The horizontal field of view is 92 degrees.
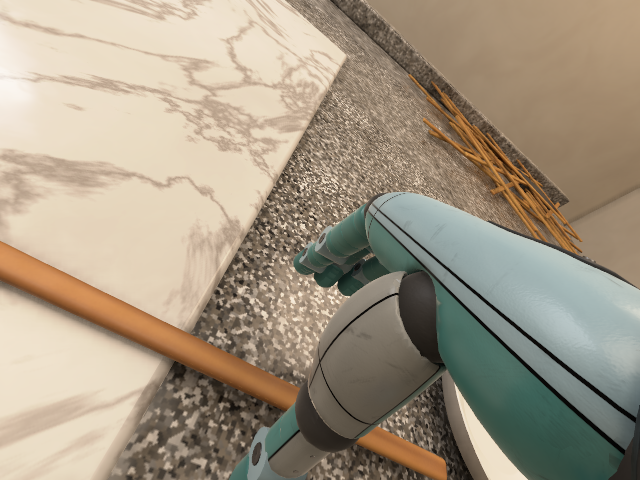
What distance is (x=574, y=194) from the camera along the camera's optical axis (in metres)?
2.303

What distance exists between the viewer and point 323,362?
0.324 ft

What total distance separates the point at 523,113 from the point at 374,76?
1.552m

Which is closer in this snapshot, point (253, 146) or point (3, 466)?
point (3, 466)

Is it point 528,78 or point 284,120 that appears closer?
point 284,120

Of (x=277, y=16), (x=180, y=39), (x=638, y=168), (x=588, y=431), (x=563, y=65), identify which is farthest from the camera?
(x=638, y=168)

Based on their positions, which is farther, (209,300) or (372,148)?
(372,148)

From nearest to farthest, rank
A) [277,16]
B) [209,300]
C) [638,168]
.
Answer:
[209,300] → [277,16] → [638,168]

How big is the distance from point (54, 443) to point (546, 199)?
1.676 meters

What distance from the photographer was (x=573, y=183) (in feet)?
7.384

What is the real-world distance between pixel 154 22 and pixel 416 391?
555 millimetres

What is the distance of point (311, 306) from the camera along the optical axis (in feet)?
1.138

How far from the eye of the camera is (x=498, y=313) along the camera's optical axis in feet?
0.209

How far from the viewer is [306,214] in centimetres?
42.9

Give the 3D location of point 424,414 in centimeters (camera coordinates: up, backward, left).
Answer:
(-20.2, -35.8, -12.1)

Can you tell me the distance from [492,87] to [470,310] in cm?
236.8

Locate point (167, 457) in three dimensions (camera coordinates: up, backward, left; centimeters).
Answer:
(-14.6, -20.7, 10.2)

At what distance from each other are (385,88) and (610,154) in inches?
80.21

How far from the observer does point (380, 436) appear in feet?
0.901

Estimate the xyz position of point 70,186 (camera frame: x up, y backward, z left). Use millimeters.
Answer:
(43, -248, 200)

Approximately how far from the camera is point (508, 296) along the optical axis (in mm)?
65

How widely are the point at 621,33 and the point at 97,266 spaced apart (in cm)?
255.7

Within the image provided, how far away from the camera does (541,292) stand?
62 millimetres
